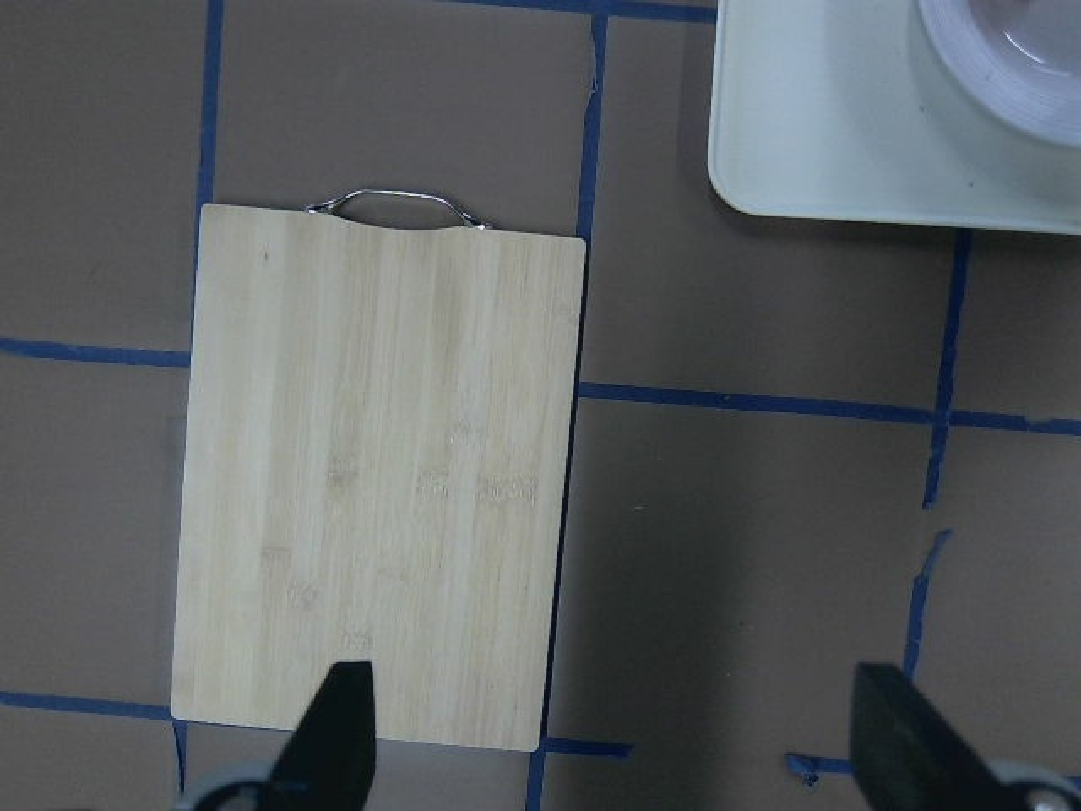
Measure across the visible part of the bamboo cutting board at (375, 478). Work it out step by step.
Real size ≈ 24.2 cm
Edges: (186, 461), (561, 495)
Apparent size = √((561 - 186)² + (495 - 461)²) = 377 px
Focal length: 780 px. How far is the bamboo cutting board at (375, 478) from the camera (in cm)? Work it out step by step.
Distance = focal length · real size / apparent size = 780 · 24.2 / 377 = 50.1 cm
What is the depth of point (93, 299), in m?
0.503
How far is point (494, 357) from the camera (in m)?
0.497
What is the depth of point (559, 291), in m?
0.494
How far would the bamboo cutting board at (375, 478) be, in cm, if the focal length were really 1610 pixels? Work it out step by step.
Distance = focal length · real size / apparent size = 1610 · 24.2 / 377 = 103.3 cm
